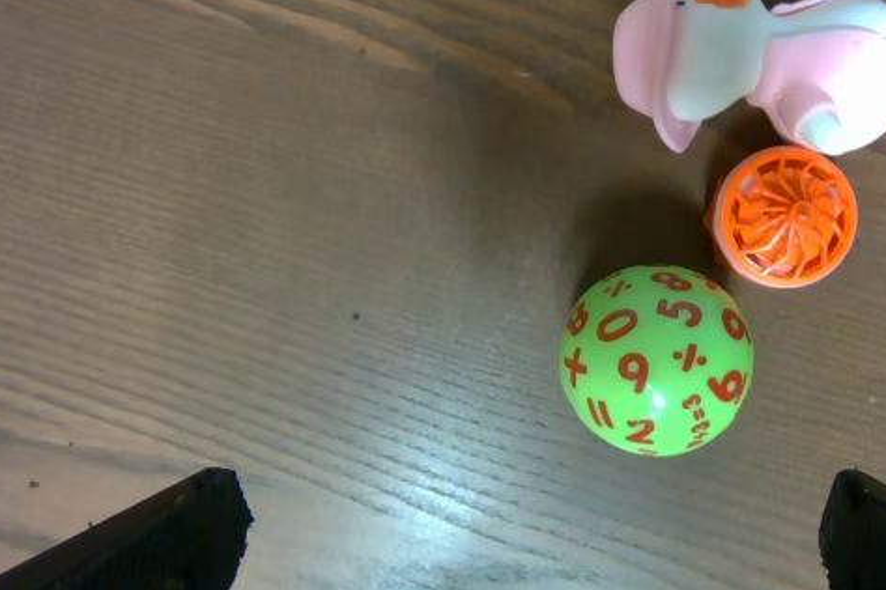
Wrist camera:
If I poke the ball on its left side, will it slide toward the centre of the photo?
[A] yes
[B] no
=> [B]
If the pink-white duck toy and the ball traded places, would the pink-white duck toy then be on the right or left of the ball in the photo?
[A] left
[B] right
=> [A]
If the camera pans steadily, which direction, left or right, makes the pink-white duck toy drop out of view soonest?
[A] left
[B] right
=> [A]
